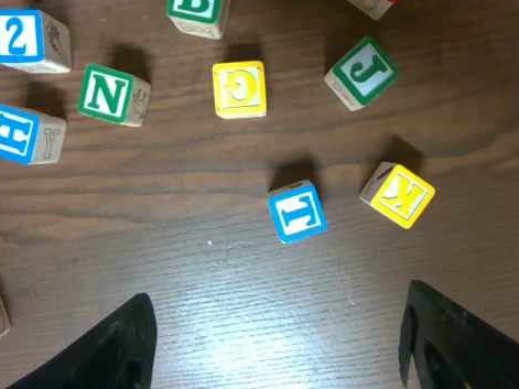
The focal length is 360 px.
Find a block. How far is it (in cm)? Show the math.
Location: (364, 74)
Edge pixels: (345, 56), (379, 94)
Size in pixels = √((379 - 345)² + (94 - 56)²) = 51 px
Real size ≈ 3.0 cm
Depth = focal length × real size / size in pixels = 360 × 3.0 / 51 = 21.2 cm
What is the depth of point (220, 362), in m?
0.263
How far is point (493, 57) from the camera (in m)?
0.237
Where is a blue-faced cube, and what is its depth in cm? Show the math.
Location: (294, 202)
Edge pixels: (288, 186), (305, 237)
Size in pixels = √((305 - 288)² + (237 - 186)²) = 54 px
Real size ≈ 3.3 cm
Depth = focal length × real size / size in pixels = 360 × 3.3 / 54 = 22.0 cm
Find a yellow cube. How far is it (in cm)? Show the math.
Location: (238, 76)
Edge pixels: (238, 63), (241, 117)
Size in pixels = √((241 - 238)² + (117 - 63)²) = 54 px
Real size ≈ 3.1 cm
Depth = focal length × real size / size in pixels = 360 × 3.1 / 54 = 20.7 cm
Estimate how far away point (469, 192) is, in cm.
24.8
